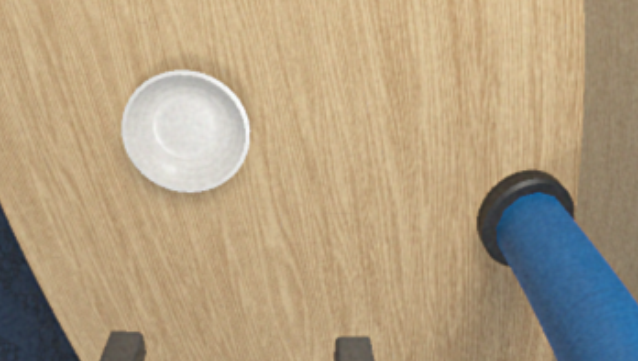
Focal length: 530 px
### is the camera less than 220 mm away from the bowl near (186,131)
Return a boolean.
false

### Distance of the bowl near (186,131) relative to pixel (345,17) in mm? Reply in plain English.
The distance is about 148 mm.

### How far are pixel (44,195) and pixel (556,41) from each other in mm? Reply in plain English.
roughly 445 mm

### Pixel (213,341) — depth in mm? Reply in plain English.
It's about 498 mm away.

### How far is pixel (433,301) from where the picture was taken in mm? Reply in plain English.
486 mm, roughly.

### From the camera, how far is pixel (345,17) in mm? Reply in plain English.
Somewhere near 367 mm.

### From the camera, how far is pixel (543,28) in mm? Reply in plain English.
Maybe 374 mm.

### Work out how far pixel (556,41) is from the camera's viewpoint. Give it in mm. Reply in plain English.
Roughly 379 mm.

